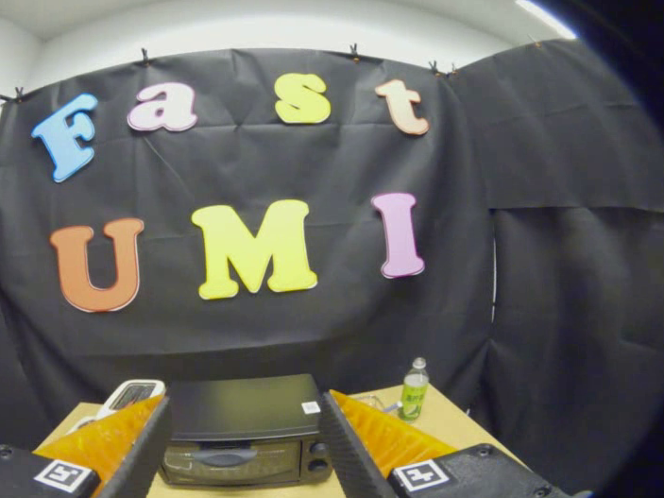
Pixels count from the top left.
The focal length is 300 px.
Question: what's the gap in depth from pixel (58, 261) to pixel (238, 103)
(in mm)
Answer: 254

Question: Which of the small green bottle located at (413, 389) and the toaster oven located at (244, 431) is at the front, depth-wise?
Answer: toaster oven

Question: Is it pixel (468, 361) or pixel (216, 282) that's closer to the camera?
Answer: pixel (216, 282)

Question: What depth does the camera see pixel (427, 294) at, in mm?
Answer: 1024

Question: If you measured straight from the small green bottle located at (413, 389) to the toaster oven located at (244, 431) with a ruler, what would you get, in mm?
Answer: 417

